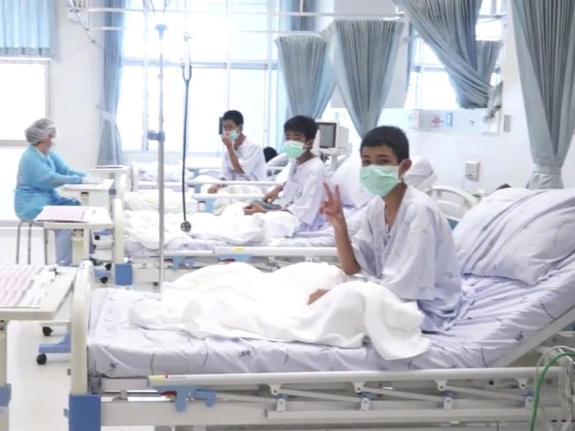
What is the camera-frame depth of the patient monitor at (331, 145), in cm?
575.8
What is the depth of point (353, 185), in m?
5.090
